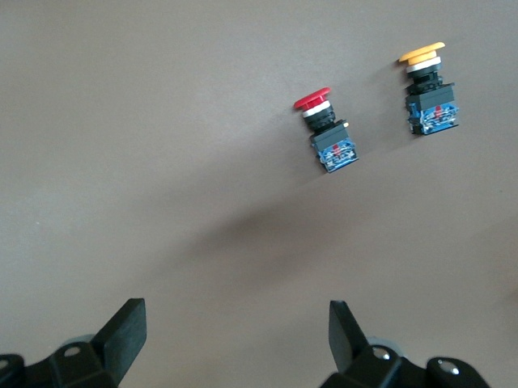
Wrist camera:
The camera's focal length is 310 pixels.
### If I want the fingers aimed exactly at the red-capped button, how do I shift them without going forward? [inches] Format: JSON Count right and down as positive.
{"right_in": 2.5, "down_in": -5.3}

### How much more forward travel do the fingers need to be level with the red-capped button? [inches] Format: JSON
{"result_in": 5.8}

